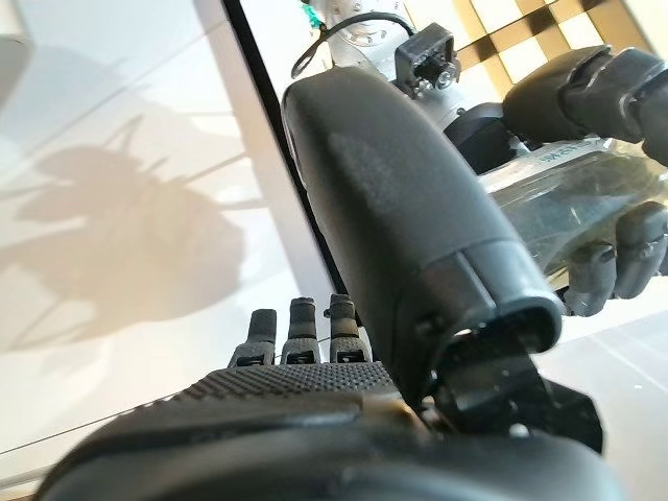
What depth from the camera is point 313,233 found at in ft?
1.25

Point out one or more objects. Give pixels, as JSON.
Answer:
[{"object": "bottle", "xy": [542, 188]}]

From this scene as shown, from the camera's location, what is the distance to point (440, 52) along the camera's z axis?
21.1 cm

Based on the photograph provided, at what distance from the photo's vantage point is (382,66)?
10.71 inches

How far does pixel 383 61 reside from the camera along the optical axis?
0.890 ft

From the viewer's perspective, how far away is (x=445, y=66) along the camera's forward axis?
0.21 m

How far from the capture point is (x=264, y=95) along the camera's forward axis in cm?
40.1

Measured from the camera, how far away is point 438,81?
0.720 feet

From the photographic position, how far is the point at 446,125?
22.3 cm
